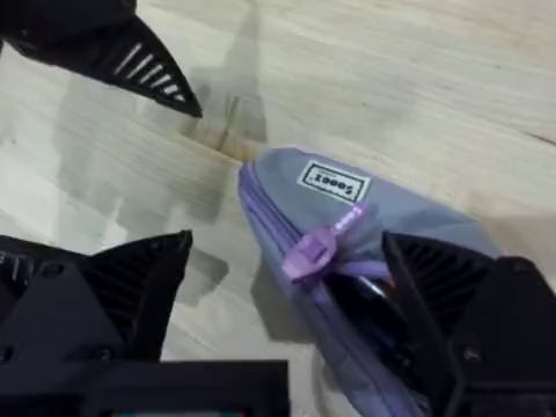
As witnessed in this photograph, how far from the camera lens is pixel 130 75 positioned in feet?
0.733

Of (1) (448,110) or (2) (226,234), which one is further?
(2) (226,234)

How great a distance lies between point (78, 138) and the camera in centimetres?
38.9

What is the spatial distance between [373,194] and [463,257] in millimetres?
96

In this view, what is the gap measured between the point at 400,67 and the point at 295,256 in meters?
0.167

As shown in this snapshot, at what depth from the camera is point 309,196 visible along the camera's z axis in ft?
0.793

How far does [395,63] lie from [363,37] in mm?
32

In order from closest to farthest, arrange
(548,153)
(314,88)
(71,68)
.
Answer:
(71,68), (548,153), (314,88)

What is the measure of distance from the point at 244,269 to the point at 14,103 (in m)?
0.299

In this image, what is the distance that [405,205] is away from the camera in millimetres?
234

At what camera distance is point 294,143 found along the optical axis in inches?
12.38

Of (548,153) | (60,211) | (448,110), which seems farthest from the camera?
(60,211)

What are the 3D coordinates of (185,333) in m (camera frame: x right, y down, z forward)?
(-0.072, 0.097, 0.333)

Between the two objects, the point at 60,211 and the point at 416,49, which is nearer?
the point at 416,49

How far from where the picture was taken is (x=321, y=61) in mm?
312

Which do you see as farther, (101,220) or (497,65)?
(101,220)

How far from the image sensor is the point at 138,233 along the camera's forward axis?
35.7 centimetres

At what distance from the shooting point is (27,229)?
40.2cm

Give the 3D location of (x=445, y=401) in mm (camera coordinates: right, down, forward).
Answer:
(42, 49, 107)

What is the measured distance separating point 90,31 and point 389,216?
178mm

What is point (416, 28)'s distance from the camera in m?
0.290

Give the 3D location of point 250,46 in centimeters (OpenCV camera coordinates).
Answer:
(-2.2, -12.8, 33.5)

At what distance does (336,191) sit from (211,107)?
15.2 cm
